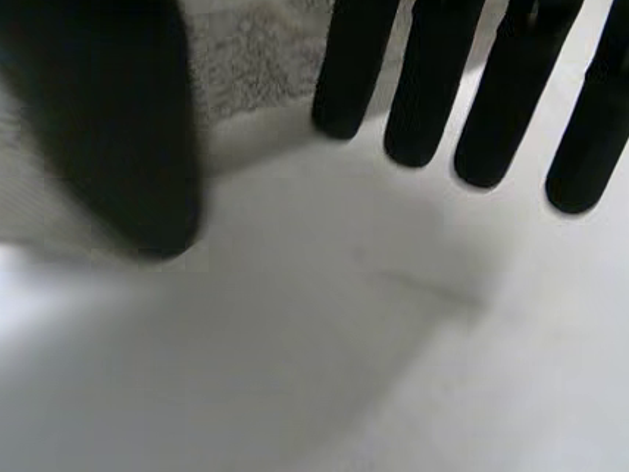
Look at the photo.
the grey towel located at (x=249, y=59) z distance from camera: 21.7cm.
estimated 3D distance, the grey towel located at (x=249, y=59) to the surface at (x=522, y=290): 13.2cm.
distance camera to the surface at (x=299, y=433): 15.1cm.
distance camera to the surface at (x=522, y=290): 20.7cm.
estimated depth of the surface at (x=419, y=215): 20.9cm.
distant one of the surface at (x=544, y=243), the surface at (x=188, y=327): The surface at (x=544, y=243).
